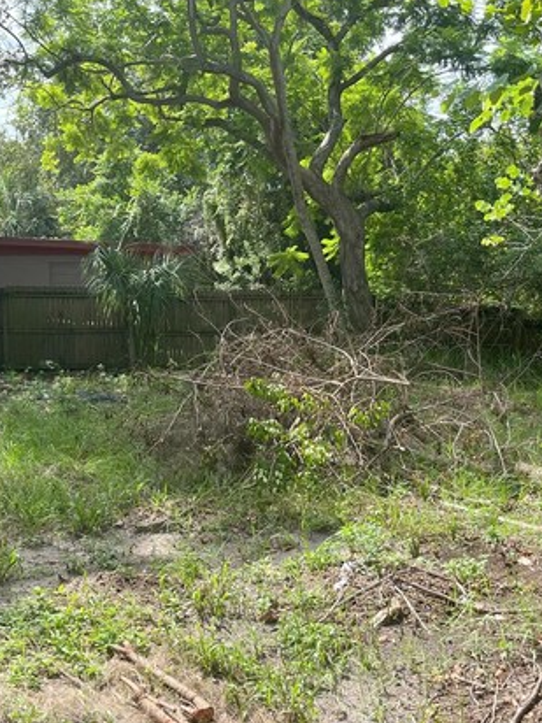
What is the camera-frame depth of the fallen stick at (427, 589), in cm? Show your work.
Edges: (395, 578), (457, 604)
Physical size across the line of sight ≈ 32.6 cm
Size in pixels = √((457 - 395)² + (604 - 578)²) = 67 px
Focal length ≈ 810 px
Depth = focal length × physical size / size in pixels = 810 × 32.6 / 67 = 394.1 cm
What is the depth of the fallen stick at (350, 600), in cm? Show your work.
Edges: (319, 619), (381, 578)
Physical size across the line of sight ≈ 35.6 cm
Size in pixels = √((381 - 319)² + (619 - 578)²) = 74 px
Depth = focal length × physical size / size in pixels = 810 × 35.6 / 74 = 389.7 cm
